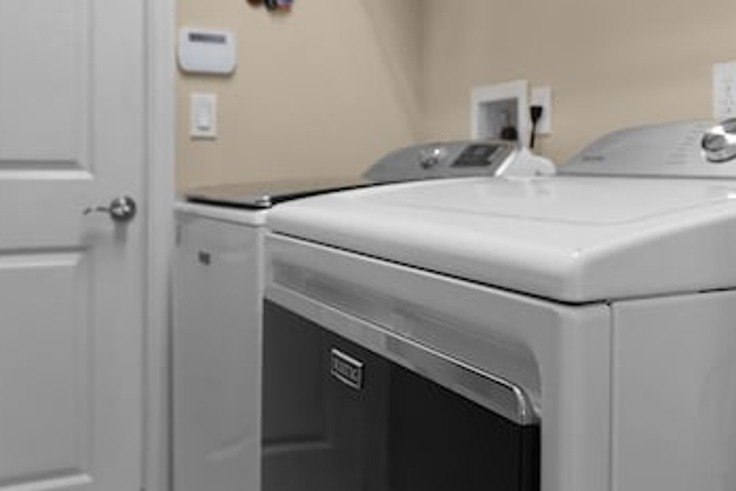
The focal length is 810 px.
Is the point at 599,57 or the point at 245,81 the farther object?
the point at 245,81

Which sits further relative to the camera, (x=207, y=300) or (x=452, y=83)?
(x=452, y=83)

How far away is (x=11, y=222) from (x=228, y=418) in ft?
2.82

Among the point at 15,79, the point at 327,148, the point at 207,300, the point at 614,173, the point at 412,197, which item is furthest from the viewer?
the point at 327,148

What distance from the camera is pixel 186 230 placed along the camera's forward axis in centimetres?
186

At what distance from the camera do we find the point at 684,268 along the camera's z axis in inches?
26.7

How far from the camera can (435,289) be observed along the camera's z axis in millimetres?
816

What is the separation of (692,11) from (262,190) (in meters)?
0.91

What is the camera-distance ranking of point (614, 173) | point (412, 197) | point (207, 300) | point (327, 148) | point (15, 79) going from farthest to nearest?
point (327, 148)
point (15, 79)
point (207, 300)
point (614, 173)
point (412, 197)

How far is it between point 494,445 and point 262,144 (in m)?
1.66

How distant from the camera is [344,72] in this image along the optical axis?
7.82 ft

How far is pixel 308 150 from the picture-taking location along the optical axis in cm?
236

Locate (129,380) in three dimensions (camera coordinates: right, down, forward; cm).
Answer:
(-62, 35, 221)

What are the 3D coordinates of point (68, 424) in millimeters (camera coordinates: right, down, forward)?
(-758, 450, 2148)

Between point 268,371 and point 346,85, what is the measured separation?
49.3 inches

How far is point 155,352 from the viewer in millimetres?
2206

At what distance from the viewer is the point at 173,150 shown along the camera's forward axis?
218cm

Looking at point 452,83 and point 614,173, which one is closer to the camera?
point 614,173

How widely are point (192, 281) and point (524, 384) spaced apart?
1.22 m

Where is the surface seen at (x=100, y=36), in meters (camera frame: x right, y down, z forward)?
(-0.69, -0.54, 2.09)

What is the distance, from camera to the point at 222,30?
2.21 meters

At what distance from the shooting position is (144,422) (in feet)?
7.30

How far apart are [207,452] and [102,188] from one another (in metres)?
0.78
